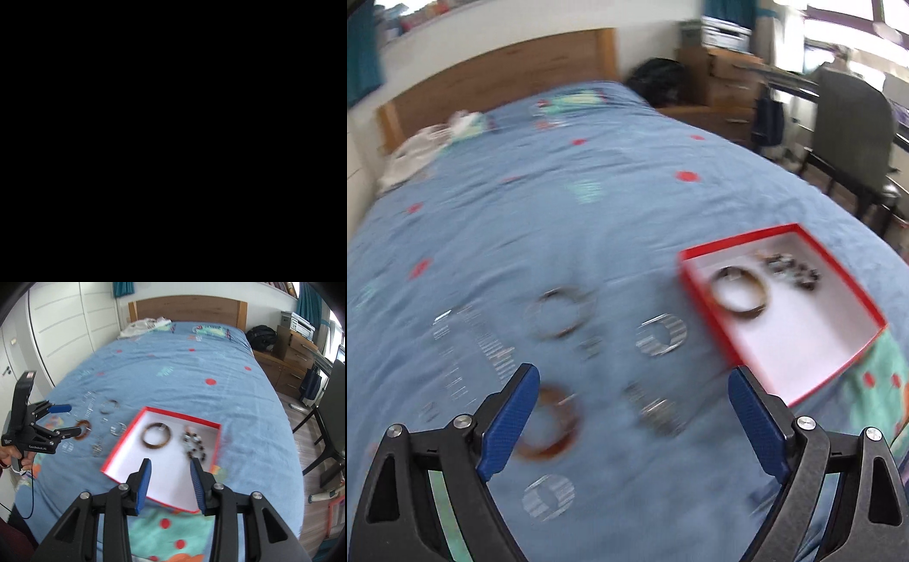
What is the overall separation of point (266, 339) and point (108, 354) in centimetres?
154.9

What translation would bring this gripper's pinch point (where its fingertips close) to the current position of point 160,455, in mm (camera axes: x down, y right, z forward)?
(28, -25, 169)

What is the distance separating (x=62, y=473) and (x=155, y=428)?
0.311 m

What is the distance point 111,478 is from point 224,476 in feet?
0.775

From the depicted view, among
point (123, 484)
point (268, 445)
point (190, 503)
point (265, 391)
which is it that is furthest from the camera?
point (265, 391)

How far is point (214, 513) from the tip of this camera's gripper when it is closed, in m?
0.072

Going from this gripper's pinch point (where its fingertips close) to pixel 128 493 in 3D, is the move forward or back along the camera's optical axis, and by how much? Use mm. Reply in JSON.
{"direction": "back", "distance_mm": 59}

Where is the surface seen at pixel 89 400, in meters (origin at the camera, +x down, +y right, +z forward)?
(-0.106, -0.327, 0.451)

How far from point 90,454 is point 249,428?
0.435 meters

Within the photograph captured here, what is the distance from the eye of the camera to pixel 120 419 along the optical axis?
0.367m

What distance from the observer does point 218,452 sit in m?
0.282

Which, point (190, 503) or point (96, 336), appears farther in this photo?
point (96, 336)

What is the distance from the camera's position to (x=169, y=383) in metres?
0.474

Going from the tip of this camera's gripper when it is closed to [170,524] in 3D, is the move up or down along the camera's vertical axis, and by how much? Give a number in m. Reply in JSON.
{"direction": "down", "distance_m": 0.146}

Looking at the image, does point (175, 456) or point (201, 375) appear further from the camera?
point (201, 375)

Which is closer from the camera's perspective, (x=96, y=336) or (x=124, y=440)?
(x=124, y=440)

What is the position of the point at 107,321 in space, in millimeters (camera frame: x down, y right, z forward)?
(-1473, -891, 1248)

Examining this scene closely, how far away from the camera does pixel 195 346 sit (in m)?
0.754

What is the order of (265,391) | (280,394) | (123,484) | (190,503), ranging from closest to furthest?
(123,484) → (190,503) → (265,391) → (280,394)

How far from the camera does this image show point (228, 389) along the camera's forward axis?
431 millimetres

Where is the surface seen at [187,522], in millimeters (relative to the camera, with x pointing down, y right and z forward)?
(176, 31, 198)

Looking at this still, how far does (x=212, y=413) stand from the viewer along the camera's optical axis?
362 millimetres

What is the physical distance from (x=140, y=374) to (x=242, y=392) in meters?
0.422

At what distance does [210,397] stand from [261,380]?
13.90 inches

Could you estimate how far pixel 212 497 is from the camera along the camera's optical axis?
0.233 feet

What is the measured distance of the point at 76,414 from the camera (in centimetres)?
41.1

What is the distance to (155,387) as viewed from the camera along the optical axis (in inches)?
18.01
